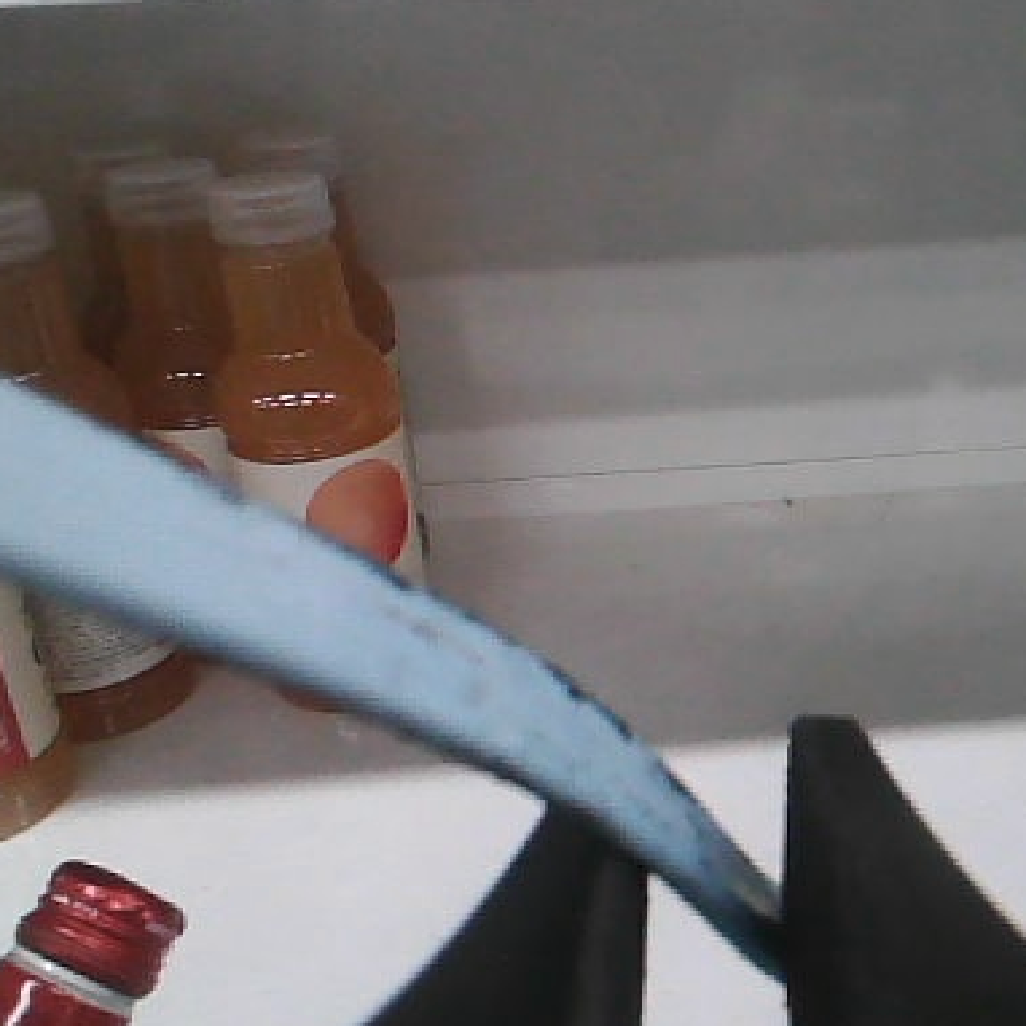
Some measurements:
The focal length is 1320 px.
### If this photo were rotated a quarter turn clockwise, which part would the ribbed red cap @ (x=95, y=919) end up in, top or bottom?
top

### Suppose a robot drags the ribbed red cap @ (x=95, y=919) a little to the right. Relative to the image, is that away from the centre or toward the centre?
toward the centre

